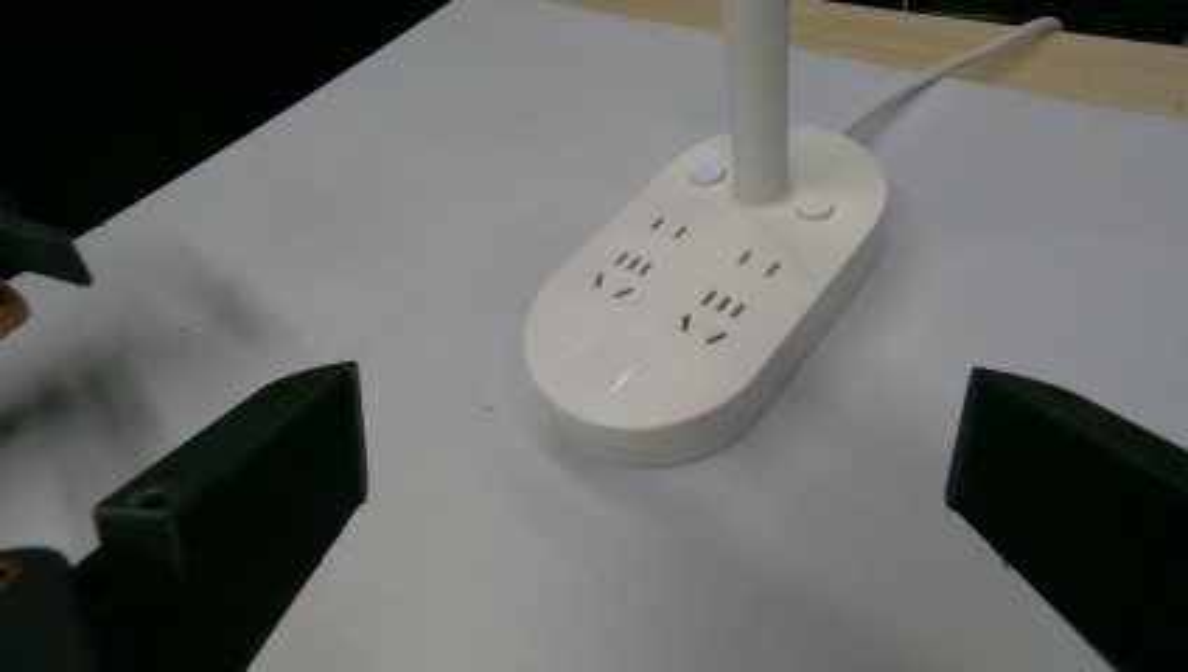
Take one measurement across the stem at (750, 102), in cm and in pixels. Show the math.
Real span ≈ 2.1 cm
Opposite edges: (729, 102), (788, 102)
Apparent span = 788 − 729 = 59 px
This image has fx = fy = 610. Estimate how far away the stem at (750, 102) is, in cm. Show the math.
Distance = focal length × real span / apparent span = 610 × 2.1 / 59 = 21.7 cm
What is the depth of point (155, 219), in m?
0.444
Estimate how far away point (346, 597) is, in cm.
22.5
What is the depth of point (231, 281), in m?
0.372
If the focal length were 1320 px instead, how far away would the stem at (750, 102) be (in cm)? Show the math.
Distance = focal length × real span / apparent span = 1320 × 2.1 / 59 = 47.0 cm
